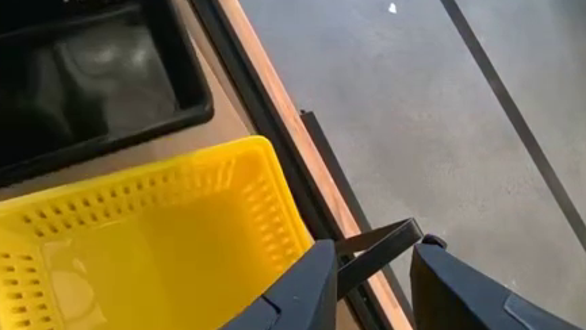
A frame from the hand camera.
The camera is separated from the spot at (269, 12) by 1.52 metres.
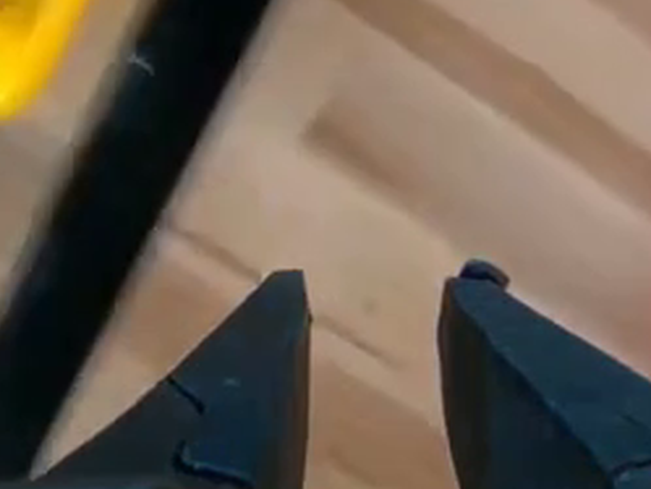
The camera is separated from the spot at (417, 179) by 0.28 metres.
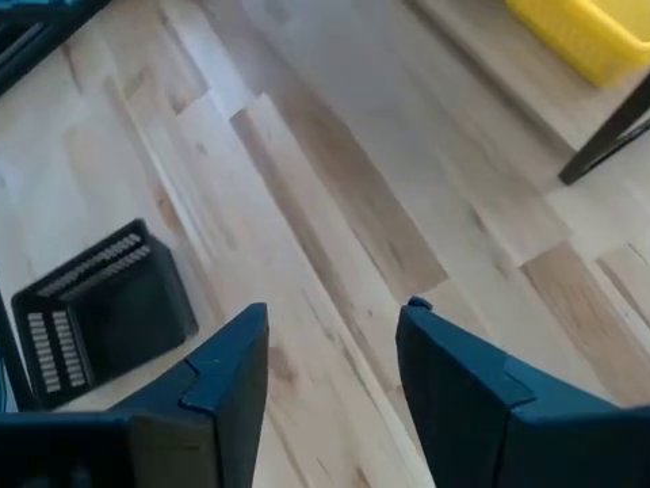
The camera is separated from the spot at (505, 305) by 0.33 metres.
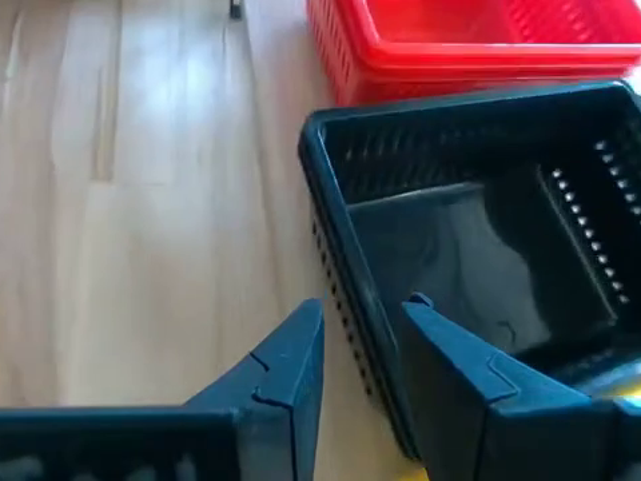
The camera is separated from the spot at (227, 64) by 0.29 metres.
